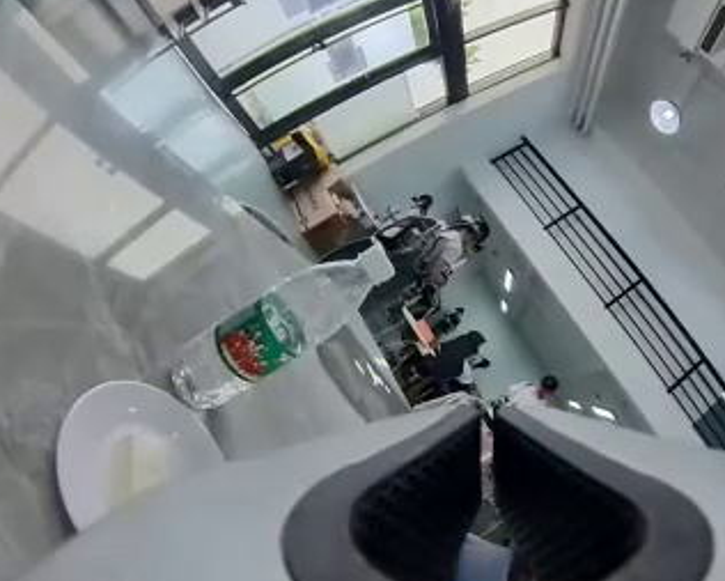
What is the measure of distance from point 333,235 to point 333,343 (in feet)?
12.153

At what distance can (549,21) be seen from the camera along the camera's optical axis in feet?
12.328

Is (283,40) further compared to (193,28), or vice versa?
(283,40)

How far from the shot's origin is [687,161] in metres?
4.025

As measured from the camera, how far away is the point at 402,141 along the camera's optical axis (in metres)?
4.675

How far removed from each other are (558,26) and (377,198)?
407.8 centimetres

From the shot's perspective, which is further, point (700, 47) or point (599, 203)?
point (599, 203)

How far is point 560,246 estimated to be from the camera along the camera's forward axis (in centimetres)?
490.3

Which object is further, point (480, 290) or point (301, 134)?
point (480, 290)

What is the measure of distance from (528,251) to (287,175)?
3.617 metres

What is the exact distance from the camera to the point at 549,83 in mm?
4408

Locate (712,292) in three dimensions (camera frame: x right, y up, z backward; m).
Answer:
(5.527, -0.280, -3.777)

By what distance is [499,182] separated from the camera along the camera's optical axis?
530.9 cm

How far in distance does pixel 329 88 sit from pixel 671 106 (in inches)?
189.84

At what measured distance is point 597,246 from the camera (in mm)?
4674

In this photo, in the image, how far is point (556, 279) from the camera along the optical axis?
4.624 metres

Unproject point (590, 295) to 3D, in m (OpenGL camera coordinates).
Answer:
(3.307, -0.166, -4.384)
